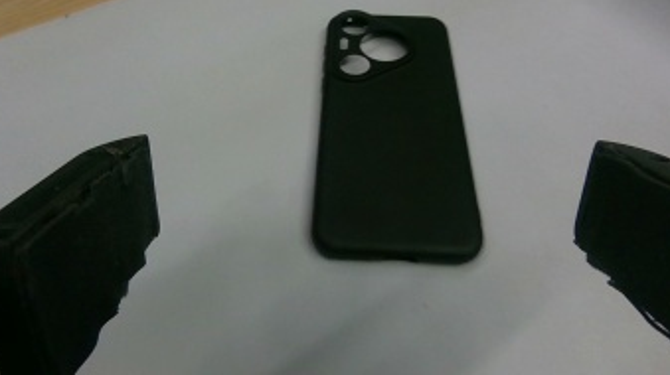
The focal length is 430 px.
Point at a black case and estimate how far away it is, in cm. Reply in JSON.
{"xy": [396, 139], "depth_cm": 22.2}
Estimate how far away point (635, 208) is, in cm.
7.4
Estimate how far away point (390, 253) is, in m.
0.189
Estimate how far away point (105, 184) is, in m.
0.072
